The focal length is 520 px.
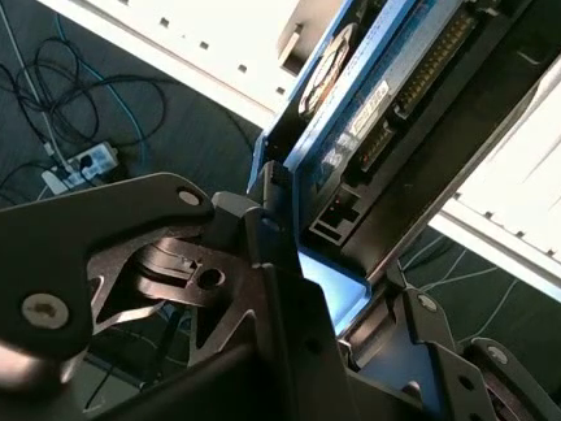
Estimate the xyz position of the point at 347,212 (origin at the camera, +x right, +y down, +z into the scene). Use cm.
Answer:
(1.7, 0.1, 13.5)

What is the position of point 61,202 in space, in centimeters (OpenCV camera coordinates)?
(-3.9, -0.1, 9.0)

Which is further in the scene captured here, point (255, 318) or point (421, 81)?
point (421, 81)

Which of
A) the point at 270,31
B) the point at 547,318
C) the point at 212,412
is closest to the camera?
the point at 212,412

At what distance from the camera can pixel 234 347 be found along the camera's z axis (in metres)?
0.086

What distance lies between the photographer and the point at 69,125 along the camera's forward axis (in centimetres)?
138.8

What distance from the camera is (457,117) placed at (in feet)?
0.404

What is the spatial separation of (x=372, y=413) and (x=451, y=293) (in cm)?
156.9

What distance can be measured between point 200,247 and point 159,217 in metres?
0.013

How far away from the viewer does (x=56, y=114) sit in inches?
54.20

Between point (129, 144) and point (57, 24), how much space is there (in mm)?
340

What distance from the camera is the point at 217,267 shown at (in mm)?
113

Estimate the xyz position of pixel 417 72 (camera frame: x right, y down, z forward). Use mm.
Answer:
(31, -32, 122)

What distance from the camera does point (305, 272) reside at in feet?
0.447

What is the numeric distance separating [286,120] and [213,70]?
28.7cm

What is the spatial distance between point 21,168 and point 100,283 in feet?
5.046

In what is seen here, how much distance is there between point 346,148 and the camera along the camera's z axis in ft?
0.452

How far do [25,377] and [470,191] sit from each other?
1.626 ft

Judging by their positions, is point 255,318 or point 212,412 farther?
point 255,318

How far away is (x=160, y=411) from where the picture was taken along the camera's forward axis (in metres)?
0.066

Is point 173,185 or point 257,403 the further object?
point 173,185

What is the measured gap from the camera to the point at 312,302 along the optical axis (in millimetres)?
95

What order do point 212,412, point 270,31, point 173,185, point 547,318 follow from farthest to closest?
point 547,318, point 270,31, point 173,185, point 212,412
